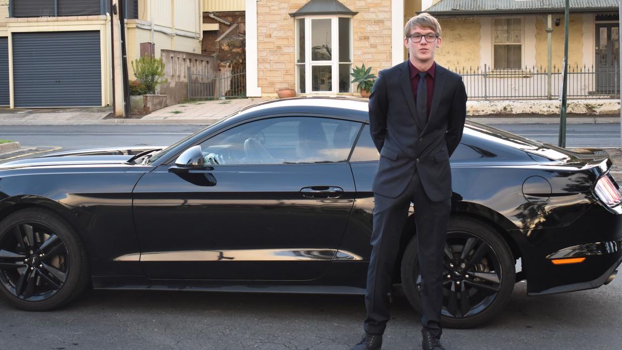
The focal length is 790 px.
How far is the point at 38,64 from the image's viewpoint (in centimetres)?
2930

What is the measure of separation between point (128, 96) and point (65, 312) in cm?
2102

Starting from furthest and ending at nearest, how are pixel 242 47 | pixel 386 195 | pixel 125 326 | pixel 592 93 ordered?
pixel 242 47, pixel 592 93, pixel 125 326, pixel 386 195

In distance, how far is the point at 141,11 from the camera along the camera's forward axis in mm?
30023

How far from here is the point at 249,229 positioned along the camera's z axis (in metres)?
4.86

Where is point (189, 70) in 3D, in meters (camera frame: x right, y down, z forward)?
(-4.80, -4.13, 31.22)

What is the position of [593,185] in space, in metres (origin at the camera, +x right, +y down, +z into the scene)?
(1.69, 0.06, 4.74)

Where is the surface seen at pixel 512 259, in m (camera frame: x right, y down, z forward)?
(1.20, 0.50, 4.71)

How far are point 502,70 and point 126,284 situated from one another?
2356 cm

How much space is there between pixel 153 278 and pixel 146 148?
1488 millimetres

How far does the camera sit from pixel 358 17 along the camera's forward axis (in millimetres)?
28753

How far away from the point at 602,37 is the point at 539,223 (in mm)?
24359

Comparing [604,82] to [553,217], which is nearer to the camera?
[553,217]

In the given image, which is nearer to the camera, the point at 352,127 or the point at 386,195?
the point at 386,195

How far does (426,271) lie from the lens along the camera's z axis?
168 inches

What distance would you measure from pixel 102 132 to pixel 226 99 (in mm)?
9990

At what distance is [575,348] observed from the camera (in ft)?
14.7

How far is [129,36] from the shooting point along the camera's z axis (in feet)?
94.0

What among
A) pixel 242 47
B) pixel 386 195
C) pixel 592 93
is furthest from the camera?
pixel 242 47

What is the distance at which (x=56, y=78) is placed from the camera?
96.1 feet

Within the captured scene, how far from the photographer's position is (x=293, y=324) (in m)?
4.92

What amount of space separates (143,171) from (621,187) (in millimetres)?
7681

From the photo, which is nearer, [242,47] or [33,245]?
[33,245]
